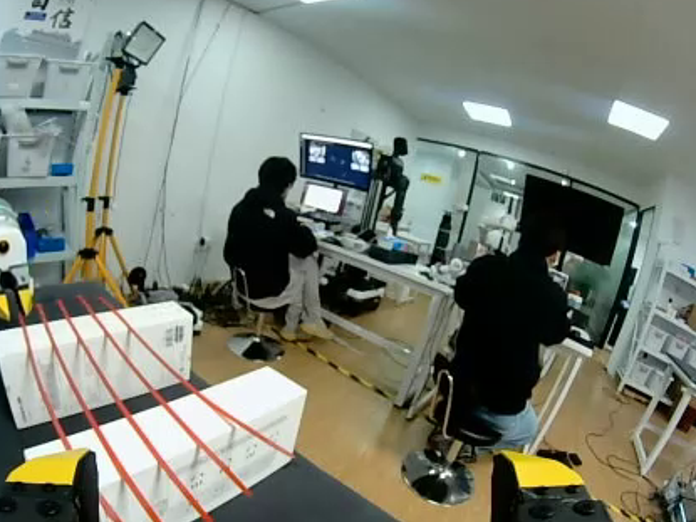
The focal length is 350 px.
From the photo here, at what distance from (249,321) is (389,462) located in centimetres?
155.1

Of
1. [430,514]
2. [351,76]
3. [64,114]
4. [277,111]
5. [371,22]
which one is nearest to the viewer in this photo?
[430,514]

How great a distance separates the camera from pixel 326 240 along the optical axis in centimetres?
216.5

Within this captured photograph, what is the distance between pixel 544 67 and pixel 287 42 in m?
2.444

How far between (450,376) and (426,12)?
8.480ft

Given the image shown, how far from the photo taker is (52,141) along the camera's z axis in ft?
4.033

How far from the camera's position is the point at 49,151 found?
1.237 m

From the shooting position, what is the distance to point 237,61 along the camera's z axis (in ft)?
8.820

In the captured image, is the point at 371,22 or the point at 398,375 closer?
the point at 398,375

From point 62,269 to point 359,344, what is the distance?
2.261 meters

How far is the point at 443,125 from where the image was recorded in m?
5.746

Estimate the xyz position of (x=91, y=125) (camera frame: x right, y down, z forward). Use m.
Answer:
(-1.367, -0.817, 1.479)

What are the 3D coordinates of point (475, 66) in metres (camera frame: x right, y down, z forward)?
(1.314, -1.941, 2.975)

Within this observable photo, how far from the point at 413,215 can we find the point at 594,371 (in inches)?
156.28

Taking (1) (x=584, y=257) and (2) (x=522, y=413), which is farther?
(1) (x=584, y=257)

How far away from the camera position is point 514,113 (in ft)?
12.696

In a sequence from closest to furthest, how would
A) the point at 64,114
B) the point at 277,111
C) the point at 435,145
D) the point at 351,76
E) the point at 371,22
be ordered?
the point at 64,114
the point at 371,22
the point at 277,111
the point at 351,76
the point at 435,145

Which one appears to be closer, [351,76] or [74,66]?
[74,66]

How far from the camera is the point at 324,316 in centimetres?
248.8

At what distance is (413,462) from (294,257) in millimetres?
1352

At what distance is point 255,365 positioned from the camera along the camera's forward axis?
6.673ft

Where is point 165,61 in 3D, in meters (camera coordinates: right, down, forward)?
(-1.303, -1.586, 2.130)

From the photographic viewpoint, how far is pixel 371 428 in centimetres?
167.2
